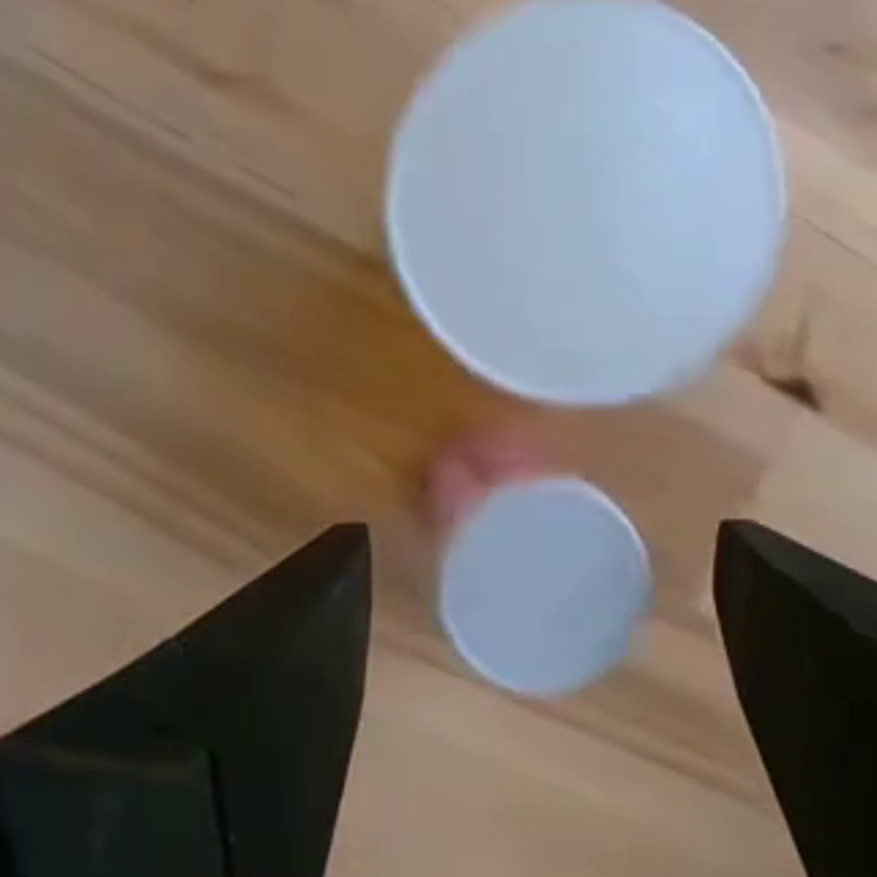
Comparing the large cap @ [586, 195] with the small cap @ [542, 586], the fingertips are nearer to the small cap.
